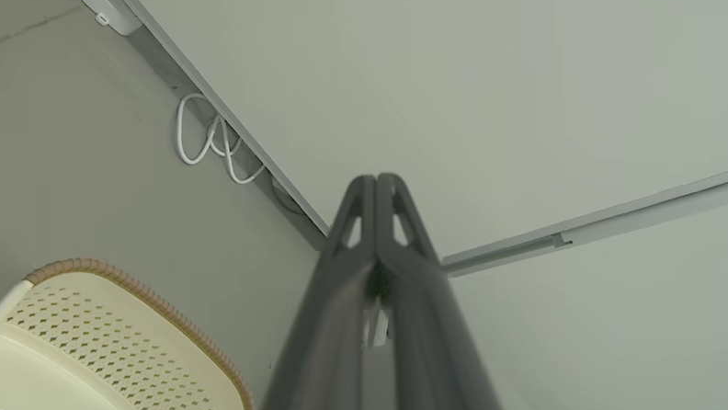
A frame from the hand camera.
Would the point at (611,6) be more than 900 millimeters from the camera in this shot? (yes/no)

no

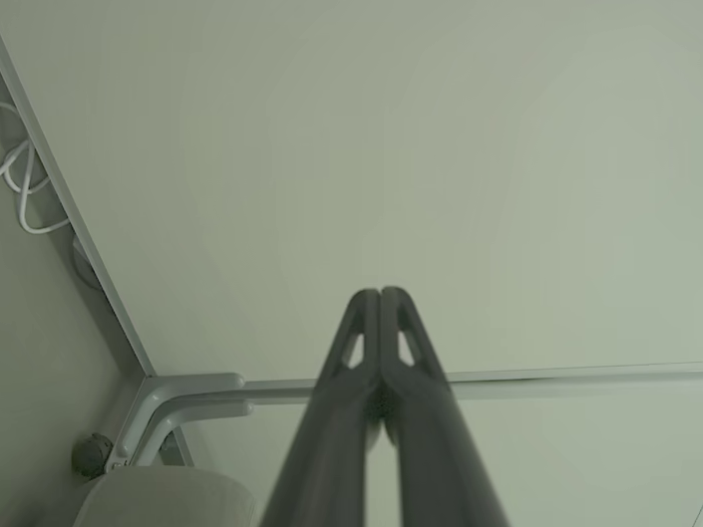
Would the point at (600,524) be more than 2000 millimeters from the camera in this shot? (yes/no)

no

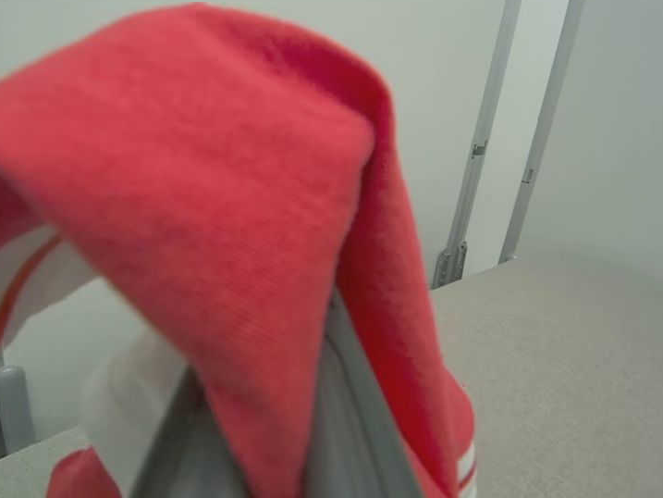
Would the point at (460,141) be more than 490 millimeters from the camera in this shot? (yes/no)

yes

